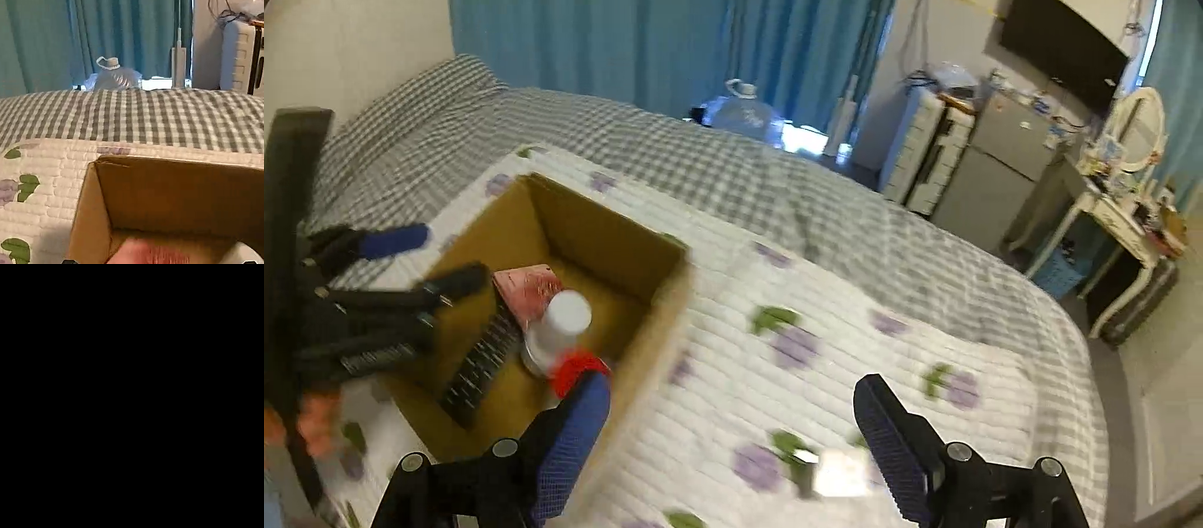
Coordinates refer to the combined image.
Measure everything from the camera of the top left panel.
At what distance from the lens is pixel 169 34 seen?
6.682 ft

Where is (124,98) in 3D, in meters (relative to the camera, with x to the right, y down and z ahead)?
(-0.014, -0.063, 0.508)

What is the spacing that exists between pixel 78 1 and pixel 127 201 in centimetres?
205.2

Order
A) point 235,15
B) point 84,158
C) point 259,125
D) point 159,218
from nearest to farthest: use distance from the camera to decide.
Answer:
point 159,218 → point 84,158 → point 259,125 → point 235,15

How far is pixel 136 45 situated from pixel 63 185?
6.384 feet

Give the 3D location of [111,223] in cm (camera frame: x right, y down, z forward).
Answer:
(-2.3, 9.8, 28.2)

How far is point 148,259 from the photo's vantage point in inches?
9.52

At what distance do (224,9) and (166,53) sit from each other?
0.583 metres

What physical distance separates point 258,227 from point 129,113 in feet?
0.893

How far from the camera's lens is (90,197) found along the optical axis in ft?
0.710

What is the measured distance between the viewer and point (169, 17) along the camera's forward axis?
196.6 cm

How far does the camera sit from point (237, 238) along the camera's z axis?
266 millimetres

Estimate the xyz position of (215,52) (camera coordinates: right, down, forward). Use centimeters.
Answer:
(61.6, -63.1, 197.4)

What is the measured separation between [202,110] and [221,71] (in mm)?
1749

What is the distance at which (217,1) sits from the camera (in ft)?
5.792

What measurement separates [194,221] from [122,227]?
0.081 metres

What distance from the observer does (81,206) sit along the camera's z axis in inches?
7.67

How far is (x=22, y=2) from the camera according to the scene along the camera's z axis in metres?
1.354

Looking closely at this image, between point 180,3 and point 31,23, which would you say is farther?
point 180,3

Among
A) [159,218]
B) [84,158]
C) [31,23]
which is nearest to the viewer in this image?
[159,218]

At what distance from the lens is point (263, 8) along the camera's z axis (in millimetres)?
1417

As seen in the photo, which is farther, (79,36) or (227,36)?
(79,36)

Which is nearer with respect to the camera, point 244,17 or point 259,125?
point 259,125
